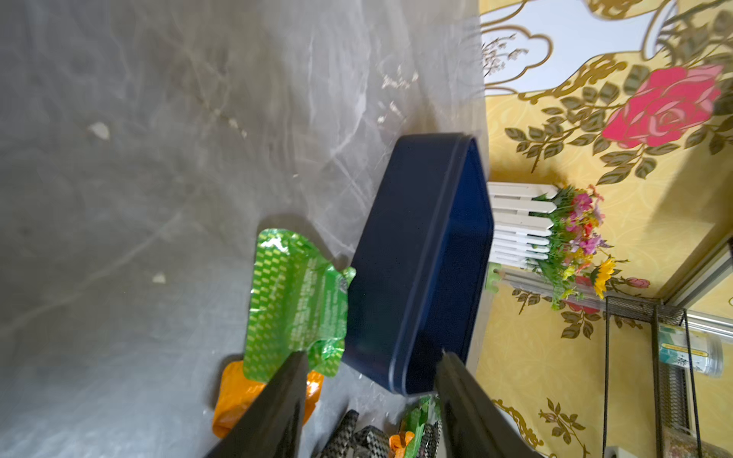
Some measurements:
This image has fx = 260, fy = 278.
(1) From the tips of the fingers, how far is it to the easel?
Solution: not in frame
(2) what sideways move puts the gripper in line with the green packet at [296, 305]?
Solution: 3.5 cm left
